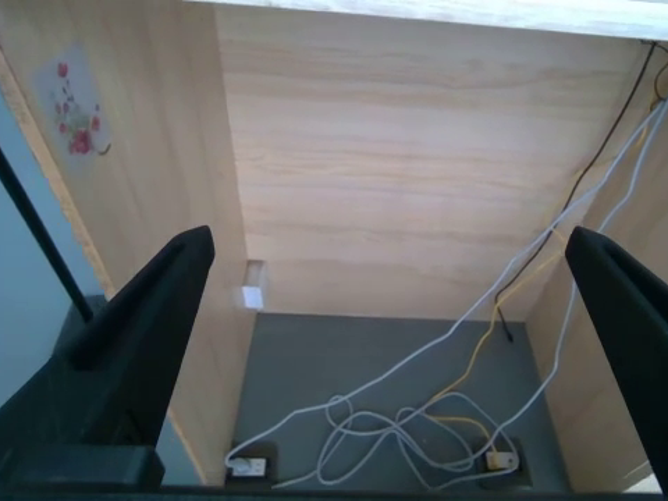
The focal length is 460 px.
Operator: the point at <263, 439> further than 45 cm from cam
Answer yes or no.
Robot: Yes
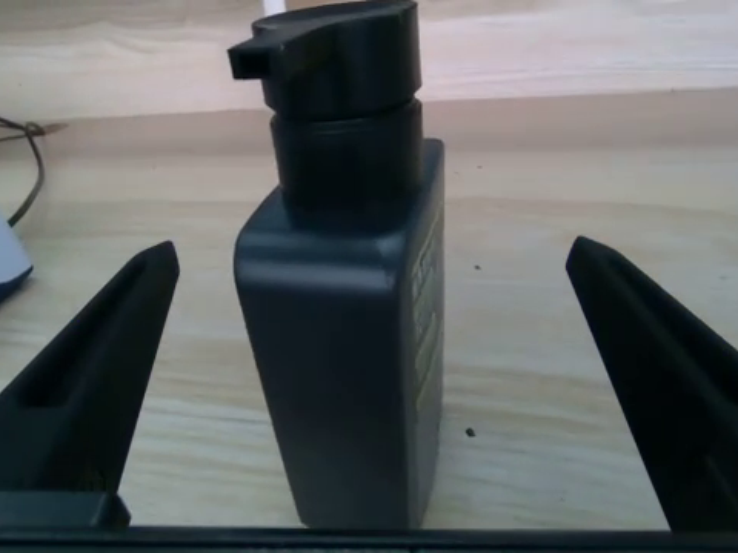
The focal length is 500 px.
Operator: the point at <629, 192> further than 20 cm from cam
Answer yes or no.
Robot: Yes
